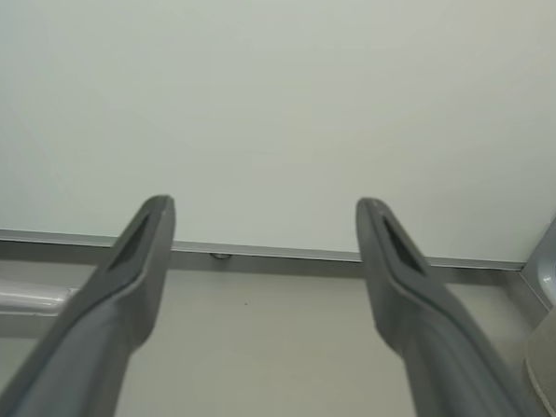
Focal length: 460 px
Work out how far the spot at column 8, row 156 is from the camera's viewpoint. Around 564mm
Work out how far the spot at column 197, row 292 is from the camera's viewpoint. Around 730mm
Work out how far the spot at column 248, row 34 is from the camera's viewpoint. Around 523mm
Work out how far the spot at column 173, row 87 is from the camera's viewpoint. Around 546mm
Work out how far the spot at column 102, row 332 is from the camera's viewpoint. Around 72mm
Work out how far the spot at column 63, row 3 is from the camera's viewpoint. Around 467mm
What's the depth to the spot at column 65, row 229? Around 649mm
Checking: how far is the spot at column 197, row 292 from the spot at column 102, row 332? Around 676mm
